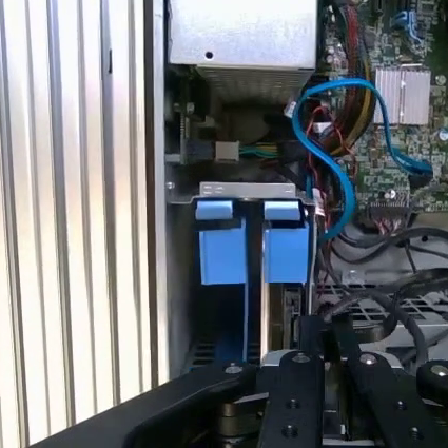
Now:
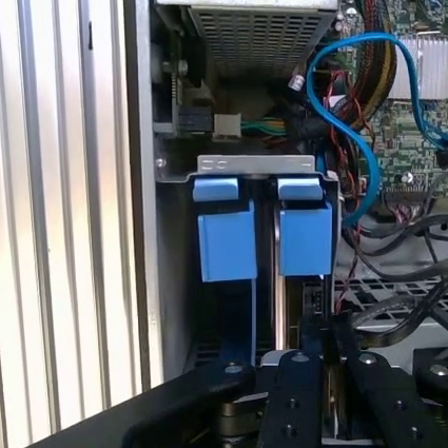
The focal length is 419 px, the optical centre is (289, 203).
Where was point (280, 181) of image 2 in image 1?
[266, 204]
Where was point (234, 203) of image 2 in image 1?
[229, 222]
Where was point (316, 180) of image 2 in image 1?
[296, 204]
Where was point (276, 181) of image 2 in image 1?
[263, 204]
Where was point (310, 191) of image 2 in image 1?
[290, 213]
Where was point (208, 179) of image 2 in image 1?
[208, 201]
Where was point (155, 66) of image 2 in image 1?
[167, 108]
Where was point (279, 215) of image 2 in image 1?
[265, 232]
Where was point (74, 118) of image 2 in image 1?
[94, 135]
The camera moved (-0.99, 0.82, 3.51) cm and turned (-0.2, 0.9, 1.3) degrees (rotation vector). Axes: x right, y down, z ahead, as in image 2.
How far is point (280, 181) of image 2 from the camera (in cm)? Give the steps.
In image 1: (266, 204)
Lens distortion: small
Corrected for the turn = (266, 204) rotated by (0.2, -0.9, -1.3) degrees = (259, 203)
Parallax in y = 203 − 181 = 22 px
Pixels from centre = 203 − 203 = 0 px
Depth = (focal length × move down − pixels from centre × move ahead) ÷ parallax = (419 × 0.82 − 0 × 3.51) ÷ 22 = (343.58 − 0) ÷ 22 = 343.58 ÷ 22 = 15.6 cm
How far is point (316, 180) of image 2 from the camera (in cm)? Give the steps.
In image 1: (296, 204)
Lens distortion: small
Corrected for the turn = (296, 204) rotated by (0.2, -0.9, -1.3) degrees = (289, 202)
Parallax in x = 289 − 316 = -27 px
Pixels from centre = 289 − 289 = 0 px
Depth = (focal length × move right − pixels from centre × move ahead) ÷ parallax = (419 × (-0.99) − 0 × 3.51) ÷ (-27) = (-414.81 − 0) ÷ (-27) = -414.81 ÷ (-27) = 15.4 cm
